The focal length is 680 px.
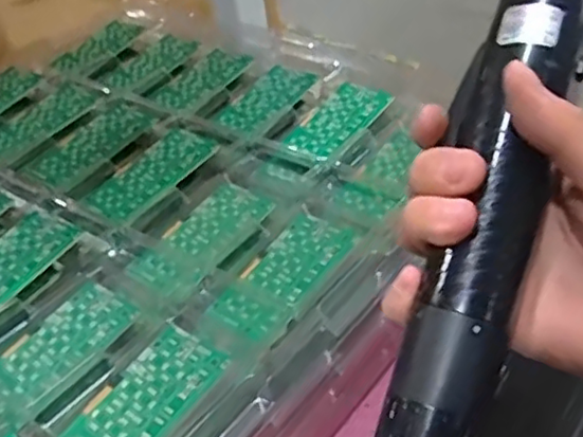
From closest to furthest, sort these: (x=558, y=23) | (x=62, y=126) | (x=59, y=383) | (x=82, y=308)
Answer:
(x=558, y=23) → (x=59, y=383) → (x=82, y=308) → (x=62, y=126)

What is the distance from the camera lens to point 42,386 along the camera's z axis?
0.37 metres

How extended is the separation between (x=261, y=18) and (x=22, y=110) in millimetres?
242

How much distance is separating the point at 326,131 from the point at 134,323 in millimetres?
201

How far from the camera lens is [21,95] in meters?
0.62

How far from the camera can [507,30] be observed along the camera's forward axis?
0.811 feet

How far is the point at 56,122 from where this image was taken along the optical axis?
56.3 cm

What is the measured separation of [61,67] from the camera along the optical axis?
0.65 m

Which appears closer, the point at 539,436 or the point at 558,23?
the point at 558,23

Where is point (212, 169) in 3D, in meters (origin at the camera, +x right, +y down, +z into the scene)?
(-0.055, -0.034, 0.495)

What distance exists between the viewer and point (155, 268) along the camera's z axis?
426 millimetres

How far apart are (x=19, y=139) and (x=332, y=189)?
0.845ft

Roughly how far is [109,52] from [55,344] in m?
0.35

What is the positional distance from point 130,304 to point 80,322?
0.091 ft

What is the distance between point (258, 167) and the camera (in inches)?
19.56

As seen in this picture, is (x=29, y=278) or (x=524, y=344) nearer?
(x=524, y=344)

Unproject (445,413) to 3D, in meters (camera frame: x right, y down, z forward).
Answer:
(0.049, 0.061, 0.210)

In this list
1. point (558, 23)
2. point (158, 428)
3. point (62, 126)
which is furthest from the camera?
point (62, 126)

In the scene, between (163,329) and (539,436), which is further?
(163,329)

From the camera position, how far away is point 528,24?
242 millimetres

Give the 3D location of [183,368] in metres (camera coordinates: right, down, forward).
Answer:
(-0.054, 0.076, 0.356)

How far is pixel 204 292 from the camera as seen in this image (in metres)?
0.40

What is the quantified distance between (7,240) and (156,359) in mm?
142
